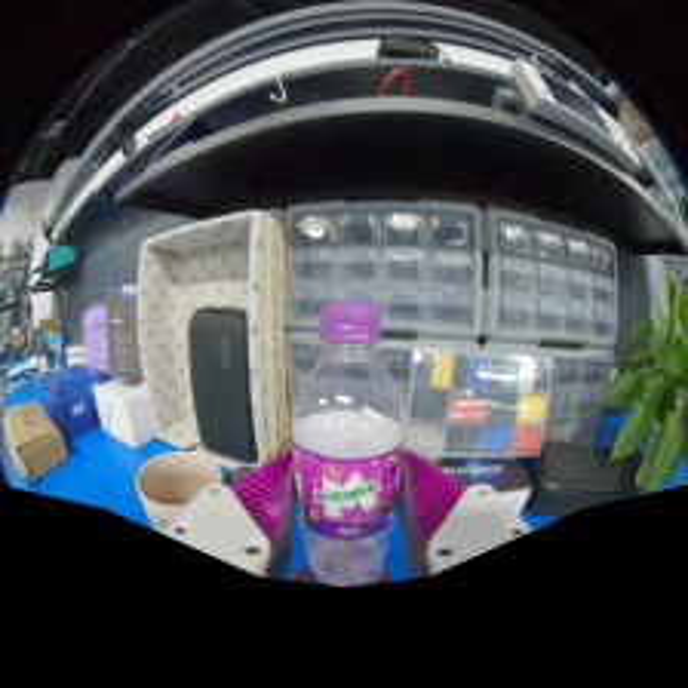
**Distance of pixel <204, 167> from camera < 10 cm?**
no

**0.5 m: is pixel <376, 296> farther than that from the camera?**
no

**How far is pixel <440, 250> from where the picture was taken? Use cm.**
Roughly 31.8 cm.

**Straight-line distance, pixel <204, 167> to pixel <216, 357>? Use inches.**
About 10.7 in apart.

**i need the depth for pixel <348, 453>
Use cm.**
The depth is 10.2 cm.

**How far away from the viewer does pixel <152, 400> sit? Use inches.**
Maybe 14.3 in.

